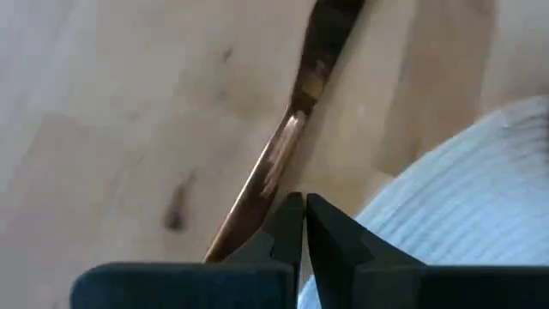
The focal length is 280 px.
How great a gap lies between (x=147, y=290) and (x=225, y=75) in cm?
8.9

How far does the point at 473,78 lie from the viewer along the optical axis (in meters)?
0.132

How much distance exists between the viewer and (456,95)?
0.129 meters

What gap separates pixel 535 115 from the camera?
0.444ft

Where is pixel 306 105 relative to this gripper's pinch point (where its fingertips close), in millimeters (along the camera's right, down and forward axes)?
(2, -41, 5)

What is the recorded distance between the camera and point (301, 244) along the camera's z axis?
0.068 meters

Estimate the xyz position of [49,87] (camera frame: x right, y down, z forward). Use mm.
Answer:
(-80, -25, 97)

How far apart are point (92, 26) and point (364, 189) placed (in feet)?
0.402

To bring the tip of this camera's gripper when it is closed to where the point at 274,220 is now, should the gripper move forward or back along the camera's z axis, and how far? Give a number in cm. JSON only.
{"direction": "back", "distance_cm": 2.9}

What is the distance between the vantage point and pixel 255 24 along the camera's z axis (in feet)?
0.373

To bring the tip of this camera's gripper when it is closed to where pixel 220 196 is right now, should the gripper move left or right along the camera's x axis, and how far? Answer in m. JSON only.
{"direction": "left", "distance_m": 0.031}

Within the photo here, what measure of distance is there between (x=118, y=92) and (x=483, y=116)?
159 millimetres

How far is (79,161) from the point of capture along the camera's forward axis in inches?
3.80

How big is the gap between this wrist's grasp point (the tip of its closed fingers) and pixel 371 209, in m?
0.030

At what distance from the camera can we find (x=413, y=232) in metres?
0.119

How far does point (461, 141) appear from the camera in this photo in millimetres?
127

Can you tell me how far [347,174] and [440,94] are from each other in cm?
6.0

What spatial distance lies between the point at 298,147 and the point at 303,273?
5.0 centimetres

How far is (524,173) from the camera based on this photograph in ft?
0.431

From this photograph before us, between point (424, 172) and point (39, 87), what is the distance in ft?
0.506

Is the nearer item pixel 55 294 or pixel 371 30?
pixel 55 294

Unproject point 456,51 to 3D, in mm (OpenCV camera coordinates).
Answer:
(86, -51, 132)

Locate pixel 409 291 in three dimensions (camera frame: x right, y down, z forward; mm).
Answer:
(19, 19, 38)

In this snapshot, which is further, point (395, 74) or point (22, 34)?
point (395, 74)
